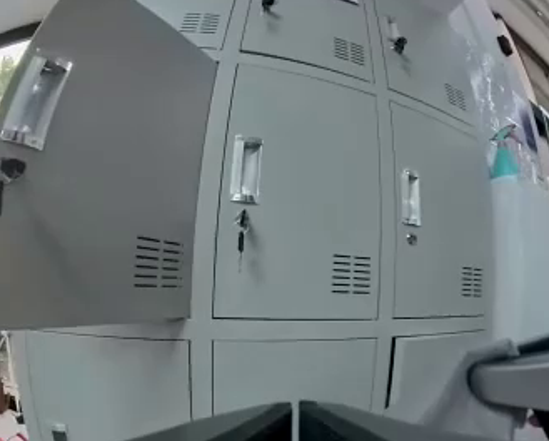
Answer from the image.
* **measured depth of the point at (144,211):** 290 millimeters
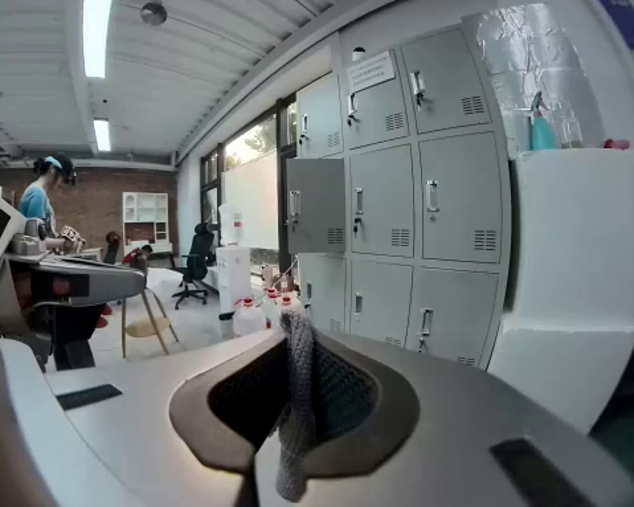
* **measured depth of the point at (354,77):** 721 millimeters
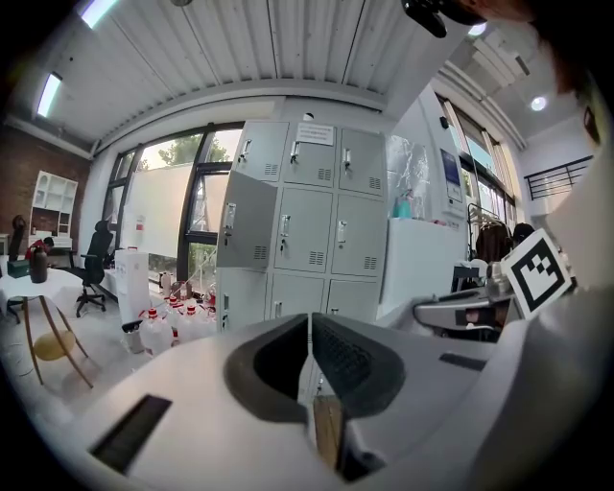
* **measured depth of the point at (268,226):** 706 millimeters
